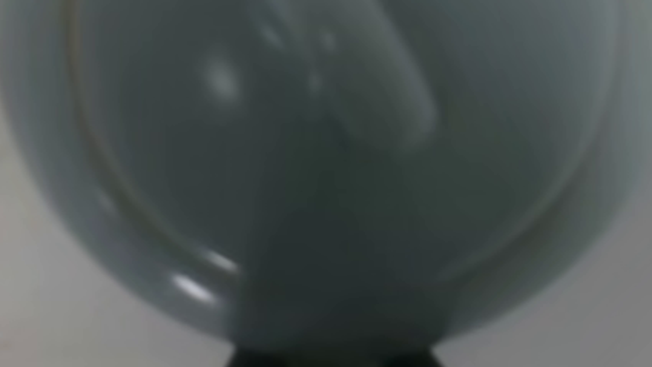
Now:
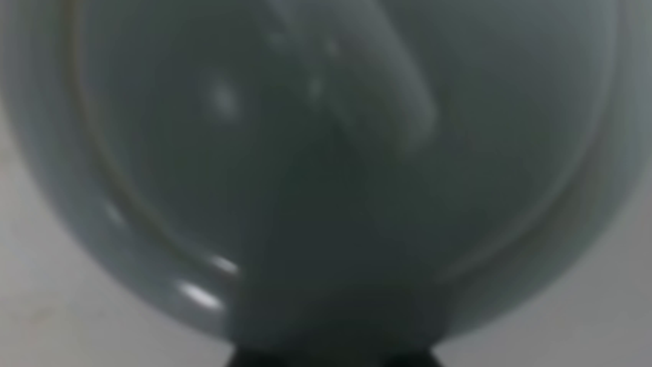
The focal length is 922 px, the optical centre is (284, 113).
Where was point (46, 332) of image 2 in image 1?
[11, 366]
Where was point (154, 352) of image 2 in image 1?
out of view
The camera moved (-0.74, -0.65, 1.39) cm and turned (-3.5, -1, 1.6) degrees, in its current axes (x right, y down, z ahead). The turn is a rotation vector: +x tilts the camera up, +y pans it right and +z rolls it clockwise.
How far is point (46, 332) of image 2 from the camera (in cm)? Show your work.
In image 1: (11, 366)
Lens distortion: small
Without the rotation = (11, 366) rotated by (3.5, 1, -1.6) degrees = (39, 312)
Shift in y = 312 − 332 = -20 px
Pixels from centre = 312 − 113 = 199 px
Depth = (focal length × move down − pixels from centre × move ahead) ÷ shift = (922 × (-0.65) − 199 × 1.39) ÷ (-20) = (-599.3 − 276.61) ÷ (-20) = -875.91 ÷ (-20) = 43.8 cm
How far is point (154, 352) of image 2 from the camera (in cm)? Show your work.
In image 1: out of view, so can't triangulate
Depth ≈ 52.6 cm
